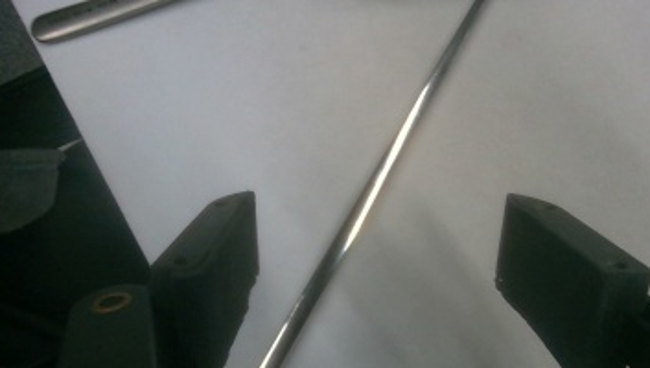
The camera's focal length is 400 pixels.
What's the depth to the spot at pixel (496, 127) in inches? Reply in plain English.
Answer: Its depth is about 5.4 inches.
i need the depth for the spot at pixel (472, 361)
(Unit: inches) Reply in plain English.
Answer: About 4.8 inches from the camera.
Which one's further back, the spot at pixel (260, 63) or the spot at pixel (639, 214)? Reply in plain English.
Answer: I'd go with the spot at pixel (260, 63).
